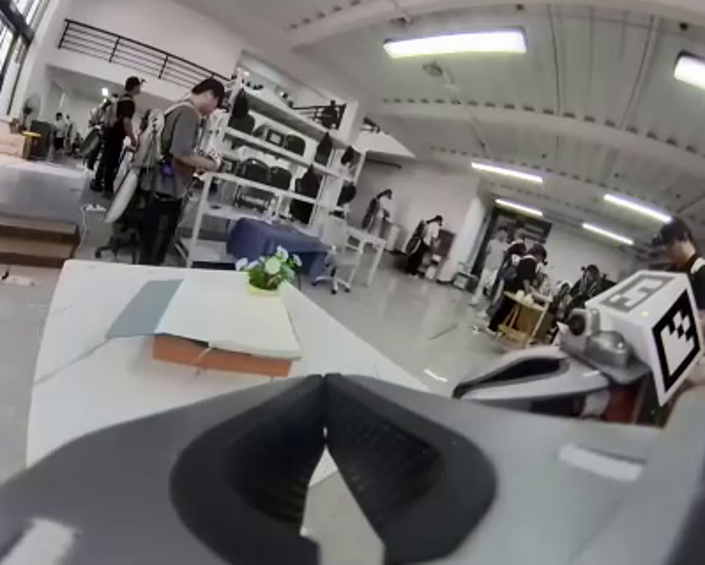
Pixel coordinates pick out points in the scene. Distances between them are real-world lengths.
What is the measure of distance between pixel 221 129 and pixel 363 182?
4.06 metres

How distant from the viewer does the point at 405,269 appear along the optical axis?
597.0 centimetres

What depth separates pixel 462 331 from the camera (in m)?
3.65

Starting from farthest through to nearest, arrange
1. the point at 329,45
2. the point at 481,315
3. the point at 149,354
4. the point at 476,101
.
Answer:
the point at 481,315 > the point at 476,101 > the point at 329,45 > the point at 149,354

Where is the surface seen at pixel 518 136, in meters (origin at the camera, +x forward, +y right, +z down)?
(3.351, 2.540, -2.071)

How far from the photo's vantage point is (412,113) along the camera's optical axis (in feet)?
11.58

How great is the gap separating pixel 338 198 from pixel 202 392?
3798mm

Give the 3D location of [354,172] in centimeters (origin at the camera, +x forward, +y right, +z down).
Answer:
(360.8, 5.0, -157.4)

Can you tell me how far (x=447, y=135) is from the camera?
4227 millimetres

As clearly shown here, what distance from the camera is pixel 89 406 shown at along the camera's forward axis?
0.24 meters

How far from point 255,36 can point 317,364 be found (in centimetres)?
341.7

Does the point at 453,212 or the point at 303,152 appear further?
the point at 453,212

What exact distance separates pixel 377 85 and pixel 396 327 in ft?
10.91

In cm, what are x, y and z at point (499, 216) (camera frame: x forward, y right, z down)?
(586.7, 348.3, -147.5)

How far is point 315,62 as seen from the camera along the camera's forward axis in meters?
2.75

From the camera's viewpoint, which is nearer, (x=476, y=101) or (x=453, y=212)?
(x=476, y=101)

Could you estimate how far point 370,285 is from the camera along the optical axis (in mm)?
4260

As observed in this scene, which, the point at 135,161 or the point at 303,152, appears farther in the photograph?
the point at 303,152

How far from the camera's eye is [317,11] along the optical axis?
72.71 inches

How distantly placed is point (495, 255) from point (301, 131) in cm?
426.7

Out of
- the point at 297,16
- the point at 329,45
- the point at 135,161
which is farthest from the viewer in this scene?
the point at 329,45

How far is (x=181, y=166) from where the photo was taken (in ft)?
4.51

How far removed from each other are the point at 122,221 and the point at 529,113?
453.7 centimetres
